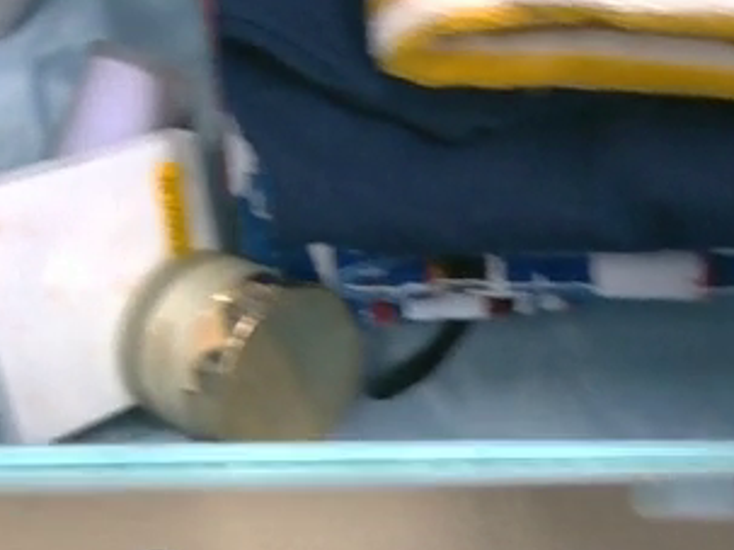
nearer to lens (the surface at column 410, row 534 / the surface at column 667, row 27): surface at column 667, row 27
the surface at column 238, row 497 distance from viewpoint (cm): 35.6
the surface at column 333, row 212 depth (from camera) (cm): 27.7
